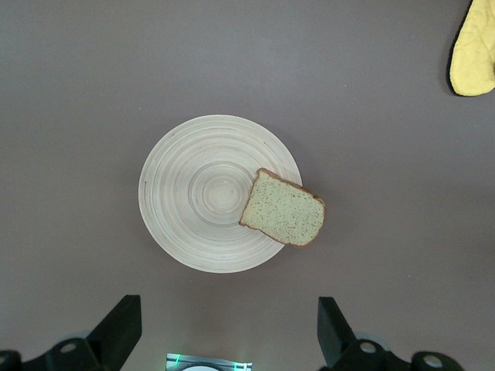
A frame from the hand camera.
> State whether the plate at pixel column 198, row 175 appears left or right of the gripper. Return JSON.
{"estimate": "left"}
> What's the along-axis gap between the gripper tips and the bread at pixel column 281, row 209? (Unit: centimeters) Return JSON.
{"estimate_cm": 37.6}
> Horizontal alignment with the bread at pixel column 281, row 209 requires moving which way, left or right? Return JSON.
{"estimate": "right"}
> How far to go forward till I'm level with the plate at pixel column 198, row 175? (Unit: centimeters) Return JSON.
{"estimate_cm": 40.4}
